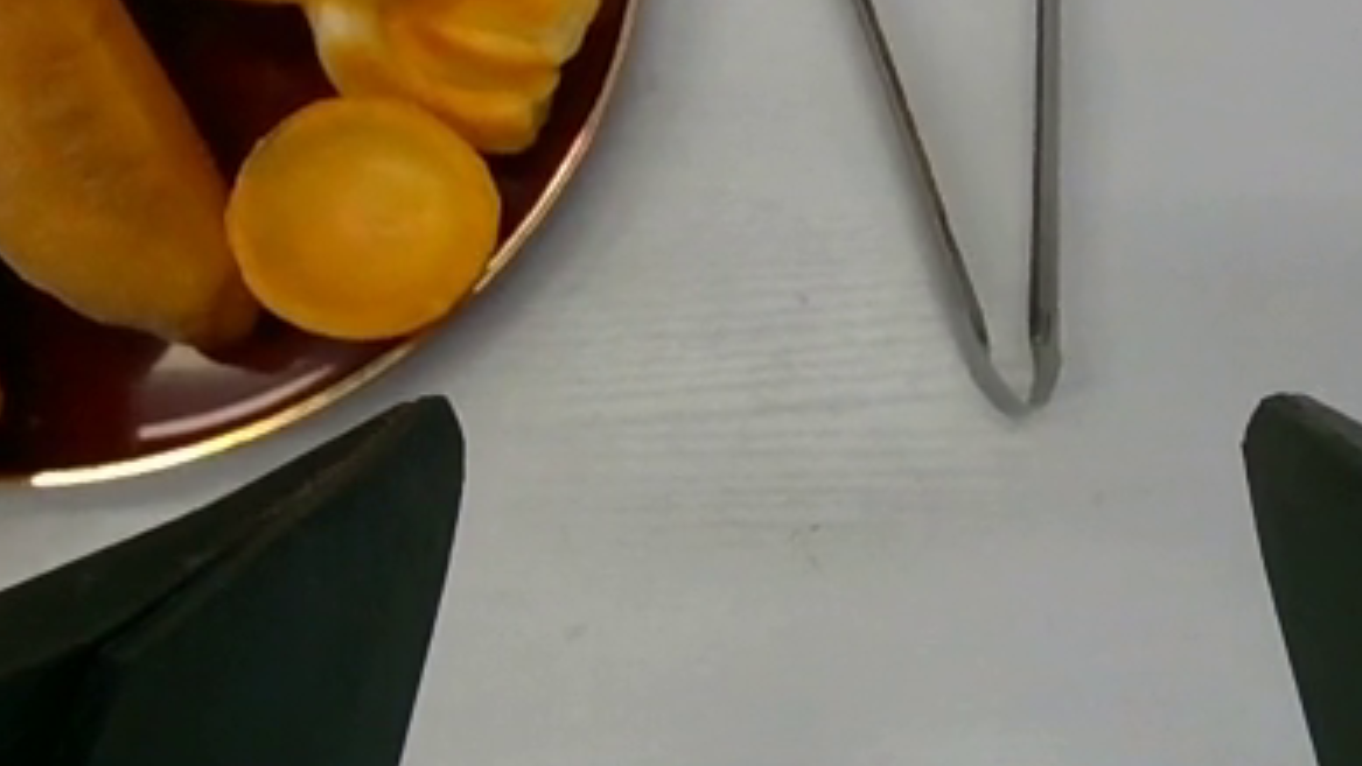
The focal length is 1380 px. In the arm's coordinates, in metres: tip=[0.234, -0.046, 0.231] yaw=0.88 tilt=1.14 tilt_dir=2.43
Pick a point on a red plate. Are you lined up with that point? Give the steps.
Red plate: at (106, 403)
Where the gripper would land if lowered straight down: (829, 502)
Error right in the image ≈ -0.187 m
Error up in the image ≈ 0.023 m
Image right, in the arm's axes = (cos(yaw), sin(yaw)) = (cos(0.88), sin(0.88)) = (0.637, 0.771)
Image up, in the arm's axes = (-sin(yaw), cos(yaw)) = (-0.771, 0.637)
Move = error right × image right + error up × image up = -0.187 × (0.637, 0.771) + 0.023 × (-0.771, 0.637) = (-0.137, -0.130) m
Goal = tip + move = (0.234, -0.046) + (-0.137, -0.130) = (0.097, -0.176) m
Distance to move = √((-0.137)² + (-0.130)²) = 0.189 m
Lined up (within 0.02 m)? 0.189 ≥ 0.02, so no
